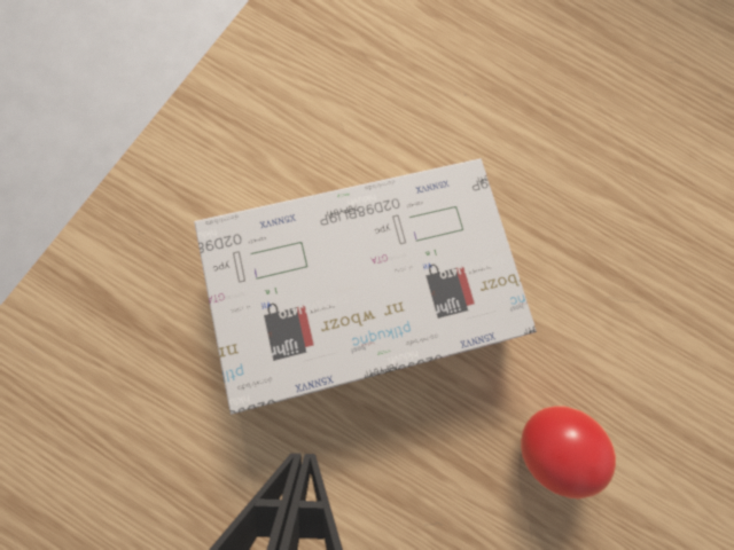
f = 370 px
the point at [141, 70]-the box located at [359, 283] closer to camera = The box located at [359, 283]
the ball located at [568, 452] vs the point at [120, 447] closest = The ball located at [568, 452]
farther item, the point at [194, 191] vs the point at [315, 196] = The point at [194, 191]
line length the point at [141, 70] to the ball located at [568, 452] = 56.1 inches
